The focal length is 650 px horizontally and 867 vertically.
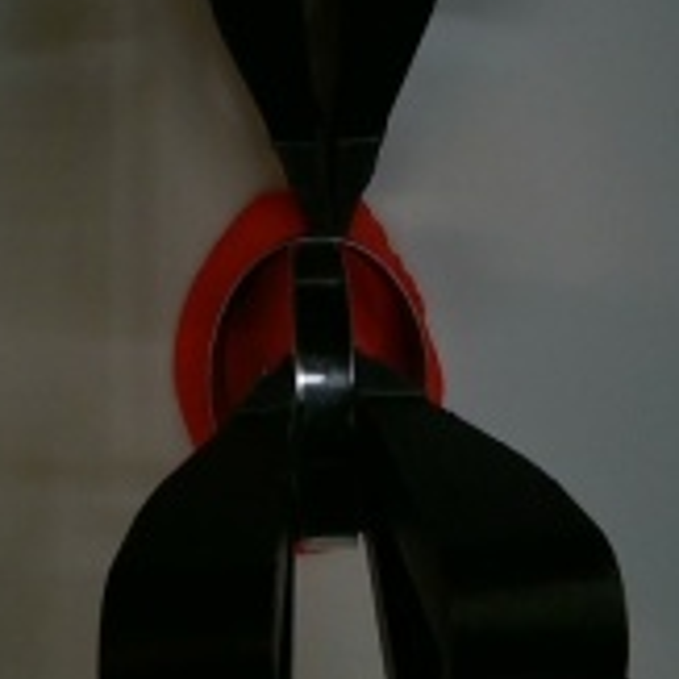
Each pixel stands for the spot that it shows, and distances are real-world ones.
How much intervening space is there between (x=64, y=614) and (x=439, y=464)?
0.477 feet

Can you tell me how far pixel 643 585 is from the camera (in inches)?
8.03

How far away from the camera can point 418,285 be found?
0.192 metres

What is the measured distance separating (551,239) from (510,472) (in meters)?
0.115

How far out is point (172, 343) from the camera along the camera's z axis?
188 mm

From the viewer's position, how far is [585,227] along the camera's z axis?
19.5 cm

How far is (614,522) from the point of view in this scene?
0.202 m

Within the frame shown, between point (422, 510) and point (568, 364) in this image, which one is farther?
point (568, 364)

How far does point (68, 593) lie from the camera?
0.626ft

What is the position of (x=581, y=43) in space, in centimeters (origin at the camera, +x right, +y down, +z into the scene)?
(6.9, -6.4, 19.1)

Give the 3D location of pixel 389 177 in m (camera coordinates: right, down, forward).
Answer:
(0.014, -0.035, 0.189)

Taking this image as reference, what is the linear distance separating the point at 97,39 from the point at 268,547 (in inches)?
5.73

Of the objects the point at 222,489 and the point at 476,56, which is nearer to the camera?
the point at 222,489

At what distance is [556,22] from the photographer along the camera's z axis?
19.0 centimetres

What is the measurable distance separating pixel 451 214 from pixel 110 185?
9.9cm

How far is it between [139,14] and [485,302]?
0.118 metres

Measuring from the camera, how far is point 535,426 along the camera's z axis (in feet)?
0.650

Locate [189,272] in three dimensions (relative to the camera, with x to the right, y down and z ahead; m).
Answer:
(-0.044, -0.015, 0.187)

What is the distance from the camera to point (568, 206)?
19.4cm

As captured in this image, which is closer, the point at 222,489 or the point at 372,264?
the point at 222,489
